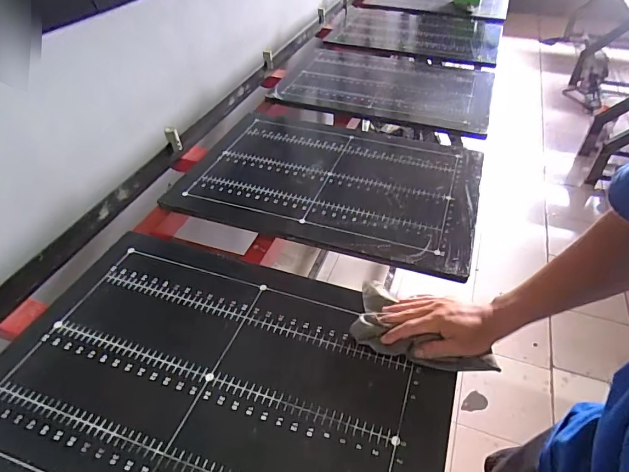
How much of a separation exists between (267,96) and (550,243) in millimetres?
1685

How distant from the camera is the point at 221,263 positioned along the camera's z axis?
69.8 centimetres

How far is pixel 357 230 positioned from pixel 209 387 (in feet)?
1.198

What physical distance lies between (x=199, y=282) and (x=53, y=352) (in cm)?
21.3

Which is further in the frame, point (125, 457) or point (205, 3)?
point (205, 3)

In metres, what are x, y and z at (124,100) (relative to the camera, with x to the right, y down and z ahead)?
(-0.532, -0.379, 1.183)

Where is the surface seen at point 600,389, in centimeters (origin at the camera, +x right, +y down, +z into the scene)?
(104.5, 56.2, 143.9)

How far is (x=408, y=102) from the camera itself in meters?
1.136

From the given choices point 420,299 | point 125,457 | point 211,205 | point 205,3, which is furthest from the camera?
point 205,3

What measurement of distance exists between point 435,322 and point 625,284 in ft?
0.732

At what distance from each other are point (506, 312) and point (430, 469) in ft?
0.688

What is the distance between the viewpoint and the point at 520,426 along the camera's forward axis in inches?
53.90

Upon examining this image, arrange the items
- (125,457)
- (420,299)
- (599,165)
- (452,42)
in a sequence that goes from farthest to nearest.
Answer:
(599,165) > (452,42) > (420,299) > (125,457)

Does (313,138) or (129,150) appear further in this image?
(129,150)

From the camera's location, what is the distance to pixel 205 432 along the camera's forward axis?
1.634 feet

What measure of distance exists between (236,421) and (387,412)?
0.612ft

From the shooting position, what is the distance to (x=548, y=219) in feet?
6.881

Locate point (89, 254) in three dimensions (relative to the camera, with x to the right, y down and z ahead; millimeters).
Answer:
(-555, 46, 1047)

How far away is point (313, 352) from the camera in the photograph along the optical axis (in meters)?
0.568

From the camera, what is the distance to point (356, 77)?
1.258 metres

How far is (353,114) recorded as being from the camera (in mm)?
1131

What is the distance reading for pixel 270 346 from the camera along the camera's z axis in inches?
22.73
